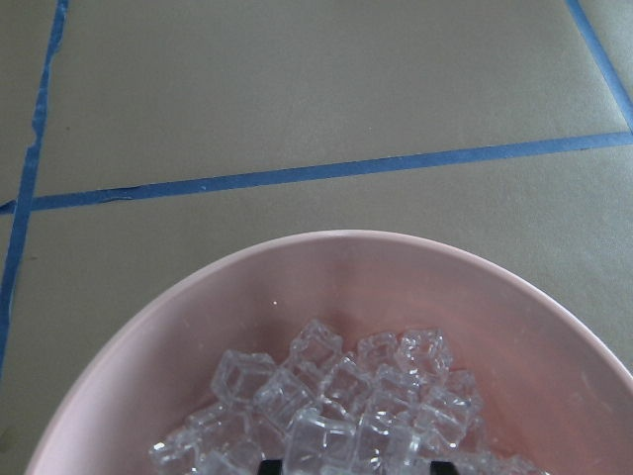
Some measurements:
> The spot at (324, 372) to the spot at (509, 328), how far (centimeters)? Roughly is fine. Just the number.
8
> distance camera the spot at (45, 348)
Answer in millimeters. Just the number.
248
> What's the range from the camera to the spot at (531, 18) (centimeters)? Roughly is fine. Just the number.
35
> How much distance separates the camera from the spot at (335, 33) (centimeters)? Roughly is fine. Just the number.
35
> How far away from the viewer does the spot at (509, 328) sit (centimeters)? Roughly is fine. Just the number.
17
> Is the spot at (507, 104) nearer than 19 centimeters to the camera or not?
No.
